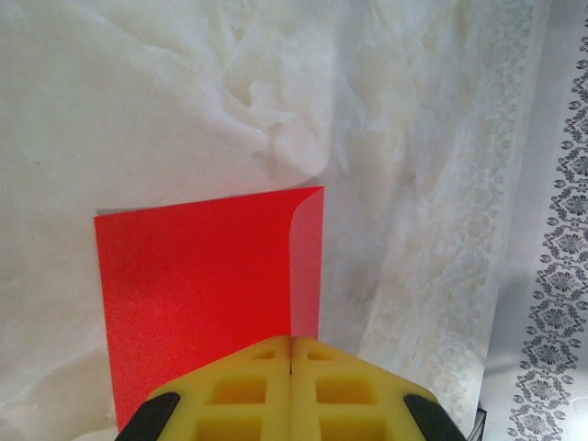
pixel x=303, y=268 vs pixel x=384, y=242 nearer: pixel x=303, y=268
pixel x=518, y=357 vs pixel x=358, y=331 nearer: pixel x=358, y=331
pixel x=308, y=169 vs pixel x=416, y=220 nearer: pixel x=308, y=169
